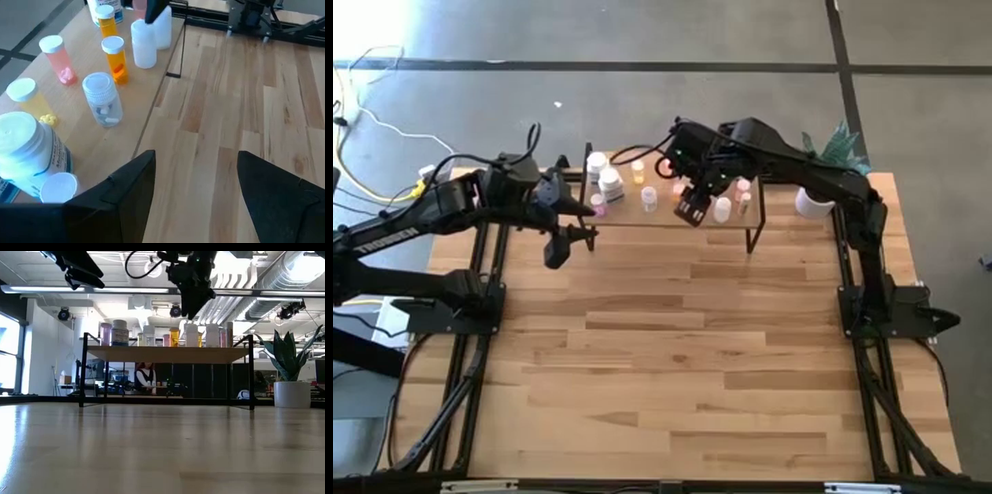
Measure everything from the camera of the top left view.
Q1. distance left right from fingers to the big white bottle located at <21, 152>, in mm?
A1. 125 mm to the left

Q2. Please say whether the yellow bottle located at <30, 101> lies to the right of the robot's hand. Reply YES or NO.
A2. NO

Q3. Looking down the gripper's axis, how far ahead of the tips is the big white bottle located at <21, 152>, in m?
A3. around 0.043 m

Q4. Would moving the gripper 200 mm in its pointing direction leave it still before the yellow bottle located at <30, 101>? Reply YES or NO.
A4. NO

